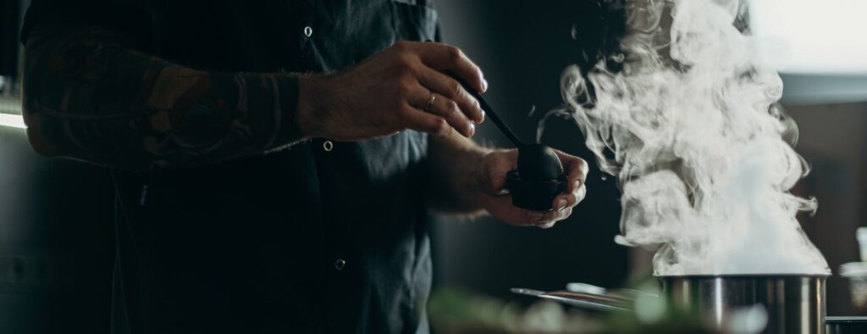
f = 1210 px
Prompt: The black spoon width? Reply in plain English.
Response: For the black spoon, the width is 4.6 centimetres.

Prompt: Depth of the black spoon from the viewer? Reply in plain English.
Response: The camera is separated from the black spoon by 107.2 centimetres.

